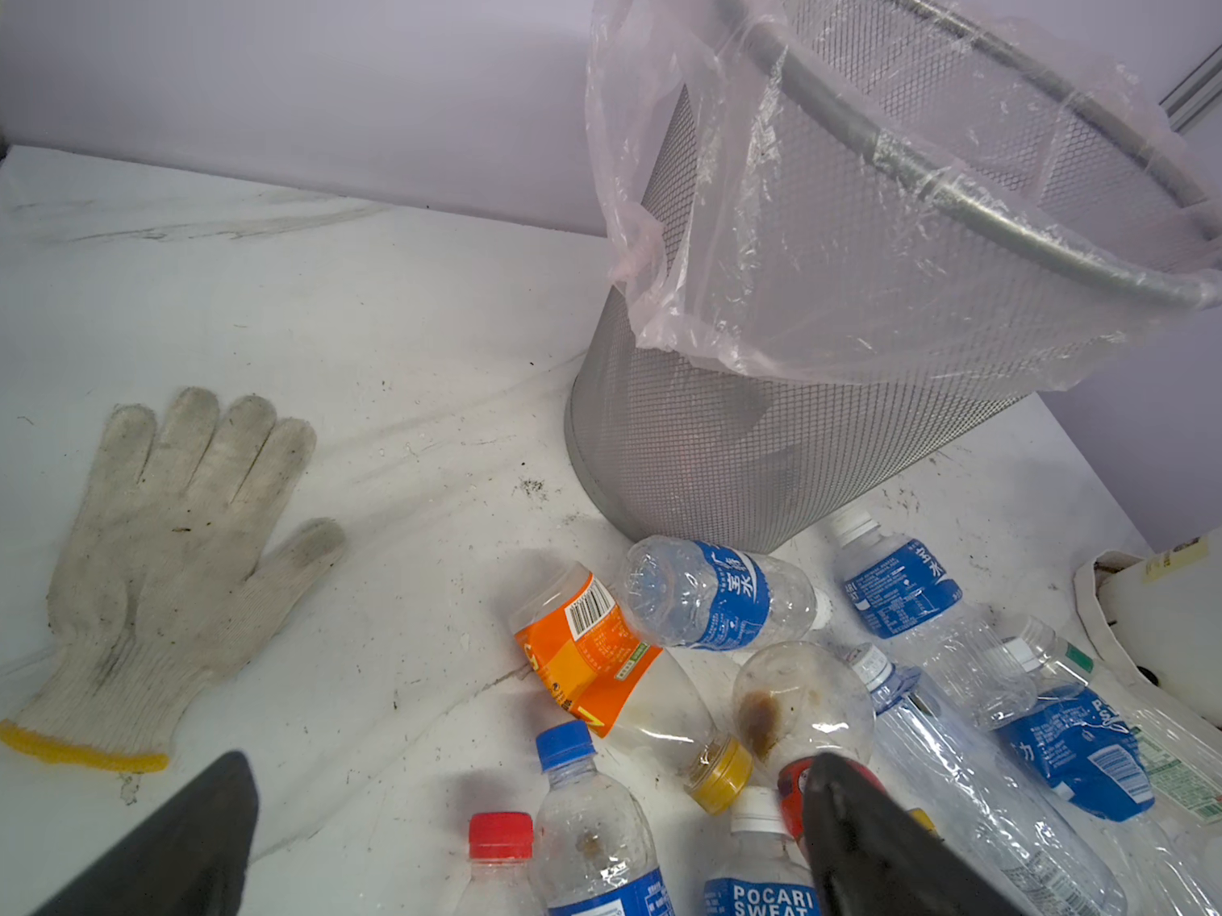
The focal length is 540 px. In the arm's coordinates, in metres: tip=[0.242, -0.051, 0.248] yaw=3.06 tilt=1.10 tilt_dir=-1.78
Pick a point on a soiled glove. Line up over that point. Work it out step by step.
Soiled glove: pixel (169, 602)
Going straight down, the gripper lands at: (415, 855)
Error right in the picture ≈ -0.149 m
Error up in the picture ≈ 0.109 m
Picture right, in the arm's axes = (cos(yaw), sin(yaw)) = (cos(3.06), sin(3.06)) = (-0.997, 0.082)
Picture up, in the arm's axes = (-sin(yaw), cos(yaw)) = (-0.082, -0.997)
Move = error right * picture right + error up * picture up = -0.149 * (-0.997, 0.082) + 0.109 * (-0.082, -0.997) = (0.140, -0.121) m
New position = tip + move = (0.242, -0.051) + (0.140, -0.121) = (0.382, -0.172) m
Distance to move = sqrt(0.140^2 + (-0.121)^2) = 0.185 m
Lined up already (within 0.02 m)? 0.185 >= 0.02, so no
